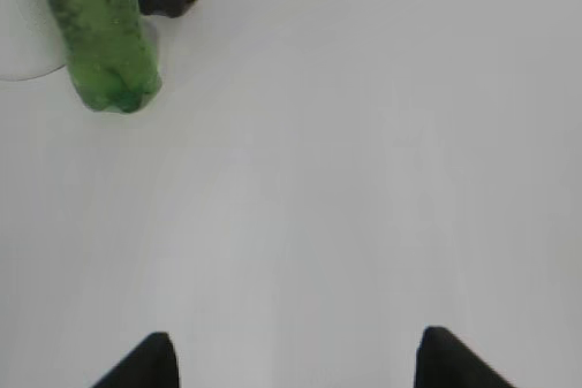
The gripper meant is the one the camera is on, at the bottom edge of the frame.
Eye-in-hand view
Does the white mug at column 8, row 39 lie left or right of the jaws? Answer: Left
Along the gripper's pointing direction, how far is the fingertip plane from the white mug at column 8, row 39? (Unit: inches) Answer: 13.2 in
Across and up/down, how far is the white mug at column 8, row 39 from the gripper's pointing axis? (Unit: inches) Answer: Left: 7.9 in and up: 1.8 in
